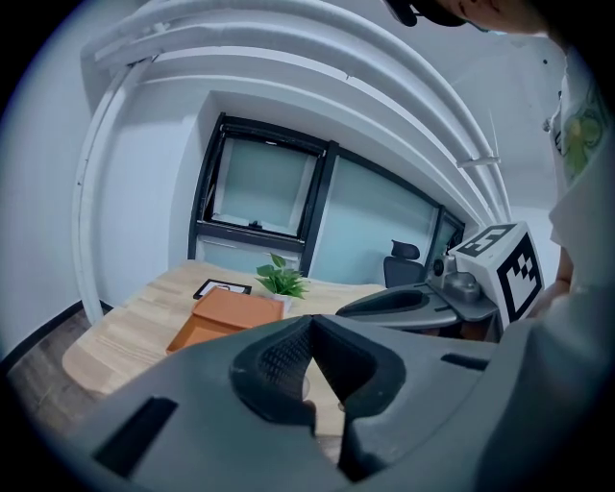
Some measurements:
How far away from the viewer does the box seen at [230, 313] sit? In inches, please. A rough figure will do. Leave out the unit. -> 14
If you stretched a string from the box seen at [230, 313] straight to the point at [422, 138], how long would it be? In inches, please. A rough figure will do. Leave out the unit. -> 66
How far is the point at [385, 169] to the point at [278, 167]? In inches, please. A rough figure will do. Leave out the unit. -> 41
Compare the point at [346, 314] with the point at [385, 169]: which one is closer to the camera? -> point at [346, 314]
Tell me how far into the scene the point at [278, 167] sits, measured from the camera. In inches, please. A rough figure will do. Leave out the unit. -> 45
